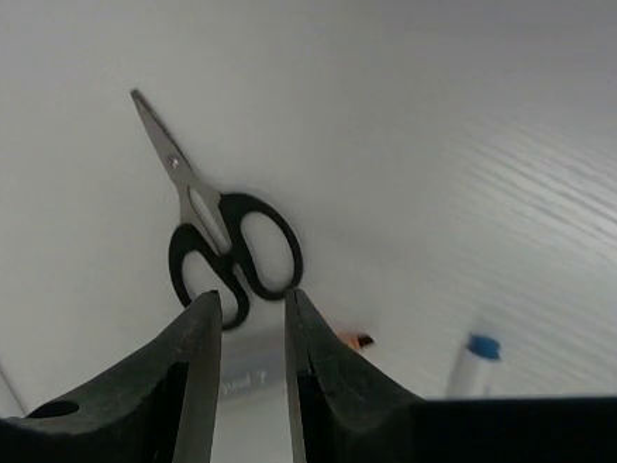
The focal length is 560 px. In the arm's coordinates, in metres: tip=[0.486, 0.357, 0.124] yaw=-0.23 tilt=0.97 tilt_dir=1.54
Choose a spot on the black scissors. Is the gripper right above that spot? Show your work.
Black scissors: pixel (227, 207)
Going straight down, the gripper lands at: (317, 287)
Error right in the image ≈ -0.038 m
Error up in the image ≈ 0.035 m
Image right, in the arm's axes = (cos(yaw), sin(yaw)) = (cos(-0.23), sin(-0.23)) = (0.974, -0.228)
Image up, in the arm's axes = (-sin(yaw), cos(yaw)) = (0.228, 0.974)
Move = error right × image right + error up × image up = -0.038 × (0.974, -0.228) + 0.035 × (0.228, 0.974) = (-0.029, 0.043) m
New position = tip + move = (0.486, 0.357) + (-0.029, 0.043) = (0.457, 0.400) m
Length of the move = √((-0.029)² + 0.043²) = 0.052 m
Lined up (within 0.02 m)? 0.052 ≥ 0.02, so no
